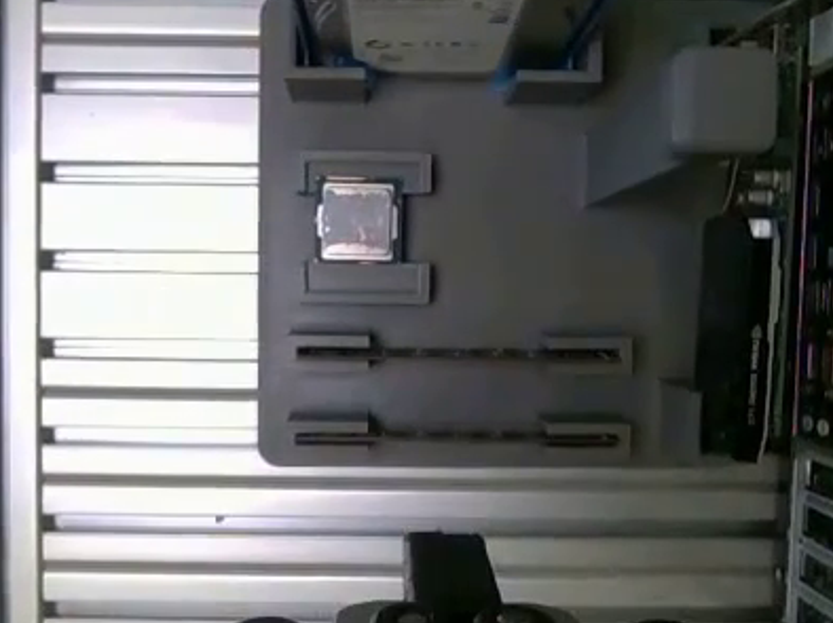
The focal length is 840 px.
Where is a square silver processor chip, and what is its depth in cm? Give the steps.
Position in the image: (358, 212)
Edges: (316, 221), (398, 221)
Apparent size = 398 − 316 = 82 px
True size ≈ 3.5 cm
Distance = focal length × true size ÷ apparent size = 840 × 3.5 ÷ 82 = 35.9 cm
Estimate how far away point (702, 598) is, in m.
0.382
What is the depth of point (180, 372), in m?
0.375
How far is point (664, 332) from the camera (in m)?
0.367
